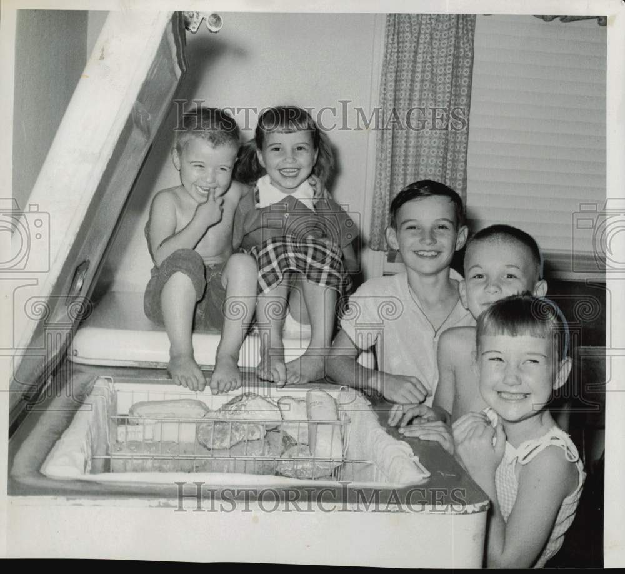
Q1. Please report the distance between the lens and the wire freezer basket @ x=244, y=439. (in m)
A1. about 1.744 metres

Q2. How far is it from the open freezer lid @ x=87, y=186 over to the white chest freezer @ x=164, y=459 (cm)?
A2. about 43.4 centimetres

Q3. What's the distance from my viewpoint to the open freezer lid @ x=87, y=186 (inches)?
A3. about 65.0 inches

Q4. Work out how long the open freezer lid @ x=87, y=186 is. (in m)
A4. about 0.651 metres

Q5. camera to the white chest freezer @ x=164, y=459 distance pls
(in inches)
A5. about 67.6 inches

